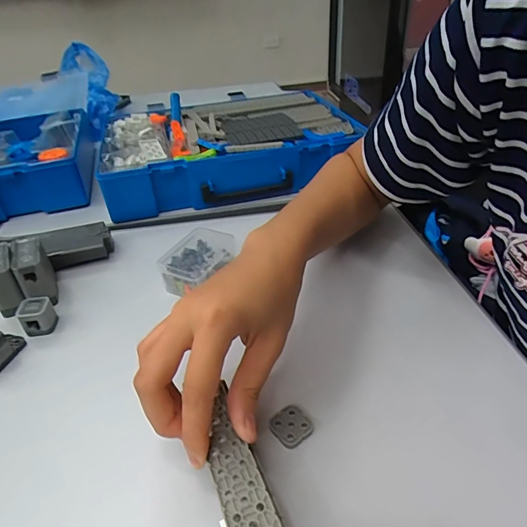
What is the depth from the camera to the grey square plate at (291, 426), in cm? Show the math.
Edge pixels: (278, 411), (303, 440)
True size across the line of sight ≈ 2.6 cm
Size in pixels = √((303 - 278)² + (440 - 411)²) = 38 px
Focal length ≈ 410 px
Distance from the camera = focal length × true size / size in pixels = 410 × 2.6 / 38 = 28.1 cm
